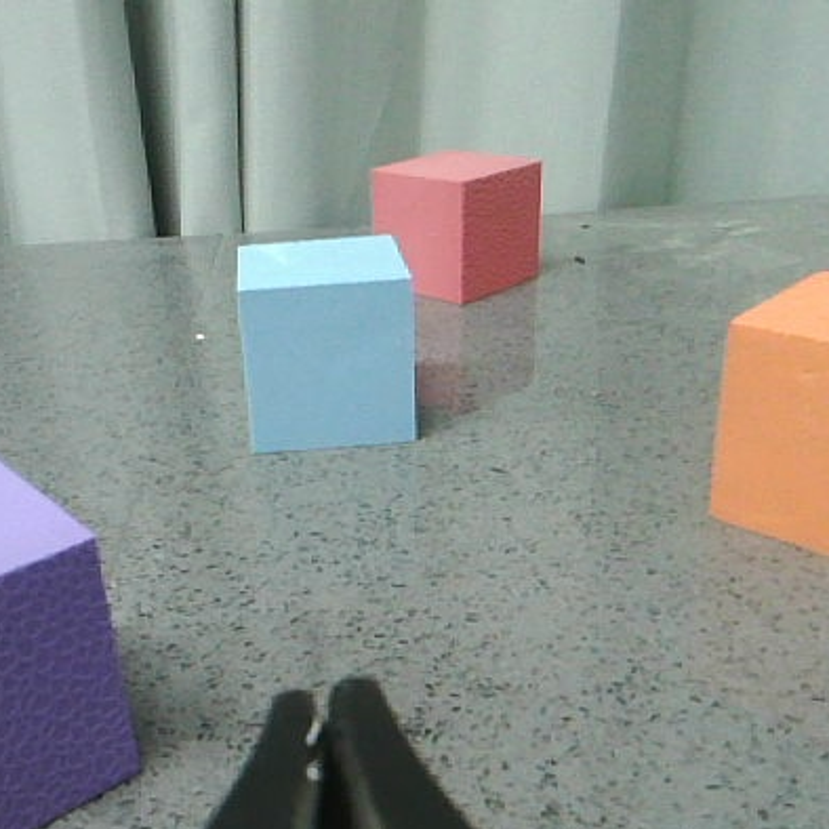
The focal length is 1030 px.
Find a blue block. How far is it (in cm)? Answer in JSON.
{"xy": [327, 304], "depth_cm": 35.2}
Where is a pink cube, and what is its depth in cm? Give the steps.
Pixel: (461, 209)
Edges: (373, 228), (539, 228)
Apparent size = 539 − 373 = 166 px
Actual size ≈ 8.4 cm
Distance from the camera = focal length × actual size ÷ apparent size = 1030 × 8.4 ÷ 166 = 52.1 cm
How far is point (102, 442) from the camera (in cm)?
39.1
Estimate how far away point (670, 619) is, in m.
0.269
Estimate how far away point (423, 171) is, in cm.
51.4
